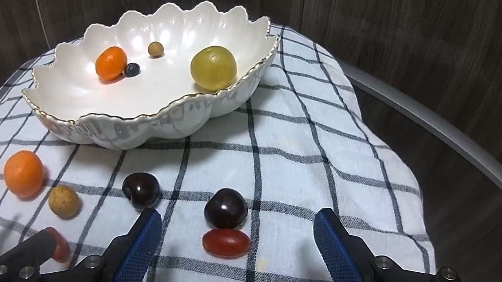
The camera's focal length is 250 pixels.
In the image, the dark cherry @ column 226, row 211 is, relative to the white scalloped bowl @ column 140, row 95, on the right.
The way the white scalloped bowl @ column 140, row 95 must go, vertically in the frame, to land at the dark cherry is down.
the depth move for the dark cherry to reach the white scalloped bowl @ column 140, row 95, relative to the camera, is farther
